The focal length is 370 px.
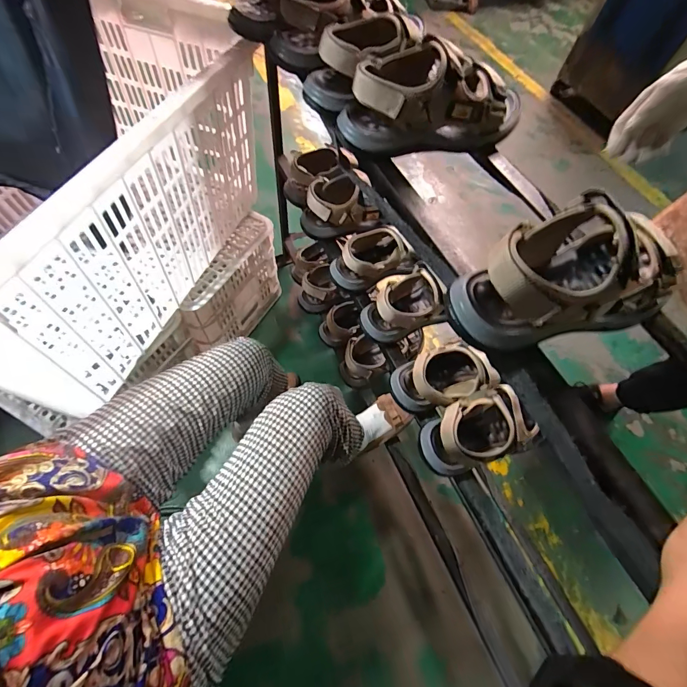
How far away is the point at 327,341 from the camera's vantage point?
101.7 cm

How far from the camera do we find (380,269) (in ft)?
2.295

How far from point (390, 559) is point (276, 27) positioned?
3.493 ft

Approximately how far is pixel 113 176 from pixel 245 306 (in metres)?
0.597

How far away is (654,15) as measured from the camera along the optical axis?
4.789ft

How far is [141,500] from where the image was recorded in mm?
445

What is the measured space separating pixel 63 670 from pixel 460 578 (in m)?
0.706

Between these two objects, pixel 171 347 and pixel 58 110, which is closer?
pixel 58 110

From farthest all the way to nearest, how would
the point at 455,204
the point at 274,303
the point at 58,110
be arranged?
the point at 455,204, the point at 274,303, the point at 58,110

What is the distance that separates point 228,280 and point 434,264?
1.959 ft

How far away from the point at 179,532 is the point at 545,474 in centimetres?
91.5

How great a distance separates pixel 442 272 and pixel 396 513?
66.6 centimetres

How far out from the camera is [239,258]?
916 millimetres

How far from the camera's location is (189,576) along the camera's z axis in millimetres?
377

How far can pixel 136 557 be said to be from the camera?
1.207 feet

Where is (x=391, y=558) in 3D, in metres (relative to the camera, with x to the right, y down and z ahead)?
(0.111, 0.489, 0.848)

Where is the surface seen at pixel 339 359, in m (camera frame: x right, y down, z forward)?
(-0.010, 0.044, 1.016)

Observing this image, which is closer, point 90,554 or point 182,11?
point 90,554

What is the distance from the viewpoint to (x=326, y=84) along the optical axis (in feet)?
1.687

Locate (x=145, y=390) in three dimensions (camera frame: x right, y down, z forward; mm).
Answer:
(-268, 64, 499)

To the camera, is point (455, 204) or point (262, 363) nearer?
point (262, 363)

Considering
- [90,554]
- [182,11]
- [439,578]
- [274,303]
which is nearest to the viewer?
[90,554]

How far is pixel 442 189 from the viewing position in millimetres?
1495
